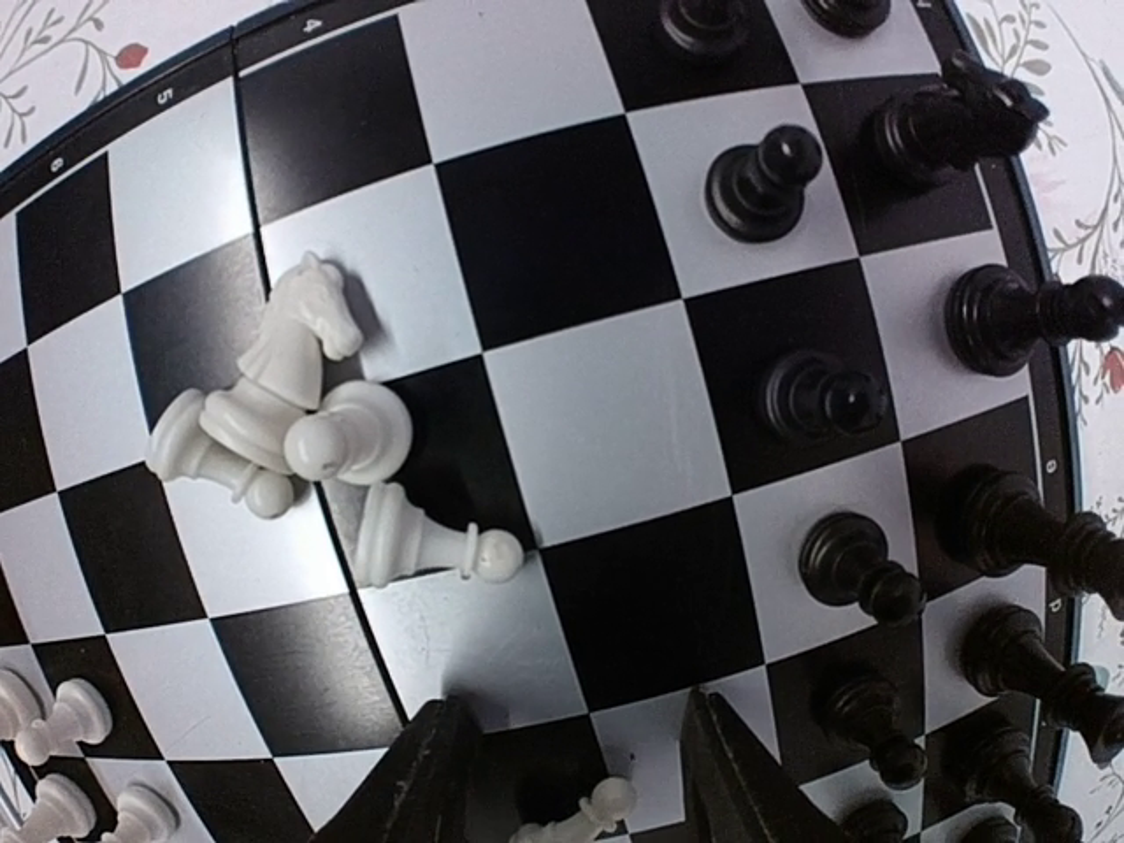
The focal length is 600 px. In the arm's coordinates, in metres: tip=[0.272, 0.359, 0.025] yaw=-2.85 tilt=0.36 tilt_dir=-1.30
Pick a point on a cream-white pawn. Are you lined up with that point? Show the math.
Cream-white pawn: at (610, 803)
Where the gripper would land: (572, 720)
Error right in the image: about 0.007 m
Error up in the image: about -0.017 m
Image right, in the arm's axes = (cos(yaw), sin(yaw)) = (cos(-2.85), sin(-2.85)) = (-0.958, -0.287)
Image up, in the arm's axes = (-sin(yaw), cos(yaw)) = (0.287, -0.958)
Move = error right * image right + error up * image up = 0.007 * (-0.958, -0.287) + (-0.017) * (0.287, -0.958) = (-0.012, 0.014) m
Target = tip + move = (0.272, 0.359) + (-0.012, 0.014) = (0.260, 0.373) m
Distance to move = sqrt((-0.012)^2 + 0.014^2) = 0.018 m
Lined up (within 0.02 m)? 0.018 < 0.02, so yes
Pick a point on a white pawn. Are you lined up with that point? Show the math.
White pawn: at (404, 543)
Where the gripper would land: (572, 720)
Error right in the image: about -0.022 m
Error up in the image: about 0.036 m
Image right, in the arm's axes = (cos(yaw), sin(yaw)) = (cos(-2.85), sin(-2.85)) = (-0.958, -0.287)
Image up, in the arm's axes = (-sin(yaw), cos(yaw)) = (0.287, -0.958)
Move = error right * image right + error up * image up = -0.022 * (-0.958, -0.287) + 0.036 * (0.287, -0.958) = (0.031, -0.028) m
Target = tip + move = (0.272, 0.359) + (0.031, -0.028) = (0.303, 0.331) m
Distance to move = sqrt(0.031^2 + (-0.028)^2) = 0.042 m
Lined up (within 0.02 m)? 0.042 >= 0.02, so no
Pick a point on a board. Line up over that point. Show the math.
Board: at (494, 162)
Where the gripper would land: (572, 720)
Error right in the image: about -0.009 m
Error up in the image: about 0.091 m
Image right, in the arm's axes = (cos(yaw), sin(yaw)) = (cos(-2.85), sin(-2.85)) = (-0.958, -0.287)
Image up, in the arm's axes = (-sin(yaw), cos(yaw)) = (0.287, -0.958)
Move = error right * image right + error up * image up = -0.009 * (-0.958, -0.287) + 0.091 * (0.287, -0.958) = (0.035, -0.085) m
Target = tip + move = (0.272, 0.359) + (0.035, -0.085) = (0.307, 0.274) m
Distance to move = sqrt(0.035^2 + (-0.085)^2) = 0.092 m
Lined up already (within 0.02 m)? 0.092 >= 0.02, so no
